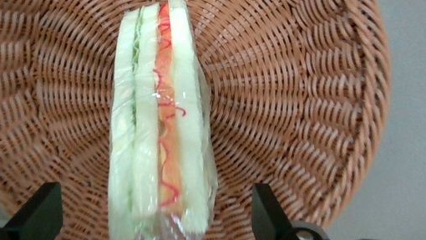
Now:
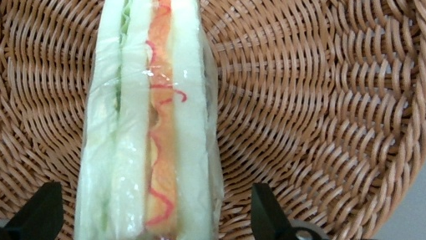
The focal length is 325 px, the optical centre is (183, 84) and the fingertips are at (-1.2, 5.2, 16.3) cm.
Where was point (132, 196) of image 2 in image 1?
[149, 186]
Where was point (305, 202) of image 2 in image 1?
[286, 191]
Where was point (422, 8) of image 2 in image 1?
[363, 37]
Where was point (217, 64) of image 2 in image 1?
[210, 81]
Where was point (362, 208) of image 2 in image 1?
[329, 193]
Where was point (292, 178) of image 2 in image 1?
[276, 172]
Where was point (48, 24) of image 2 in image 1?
[70, 52]
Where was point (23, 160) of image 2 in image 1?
[52, 165]
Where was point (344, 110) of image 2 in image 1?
[315, 114]
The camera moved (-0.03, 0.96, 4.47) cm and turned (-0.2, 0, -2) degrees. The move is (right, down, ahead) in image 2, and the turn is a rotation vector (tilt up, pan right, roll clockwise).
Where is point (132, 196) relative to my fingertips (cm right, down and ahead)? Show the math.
Same point in image 1: (149, 186)
Lens distortion: small
With the camera's turn undone = (149, 186) rotated by (0.2, 0, 2) degrees = (146, 184)
Shift in x = 146 - 132 = 14 px
Pixels from centre = 146 - 183 = -37 px
Depth = (focal length * move right - pixels from centre * move ahead) / shift = (325 * (-0.03) - (-37) * 4.47) / 14 = (-9.75 - (-165.39)) / 14 = 155.64 / 14 = 11.1 cm
Right of the camera = (x - centre x) * depth / focal length = (132 - 183) * 11.1 / 325 = -1.7 cm
Down from the camera = (y - centre y) * depth / focal length = (196 - 84) * 11.1 / 325 = 3.8 cm
From the fingertips = (right, down, depth) - fingertips = (-1.7, 3.8, 11.1) - (-1.2, 5.2, 16.3) = (-0.5, -1.4, -5.2) cm
Between the fingers? no
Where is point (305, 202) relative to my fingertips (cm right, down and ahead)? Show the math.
Same point in image 1: (286, 191)
Lens distortion: small
With the camera's turn undone = (286, 191) rotated by (0.2, 0, 2) degrees = (282, 193)
Shift in x = 282 - 305 = -23 px
Pixels from centre = 282 - 183 = 99 px
Depth = (focal length * move right - pixels from centre * move ahead) / shift = (325 * (-0.03) - 99 * 4.47) / (-23) = (-9.75 - 442.53) / (-23) = -452.28 / (-23) = 19.7 cm
Right of the camera = (x - centre x) * depth / focal length = (305 - 183) * 19.7 / 325 = 7.4 cm
Down from the camera = (y - centre y) * depth / focal length = (202 - 84) * 19.7 / 325 = 7.2 cm
From the fingertips = (right, down, depth) - fingertips = (7.4, 7.2, 19.7) - (-1.2, 5.2, 16.3) = (8.6, 2.0, 3.4) cm
Between the fingers? no
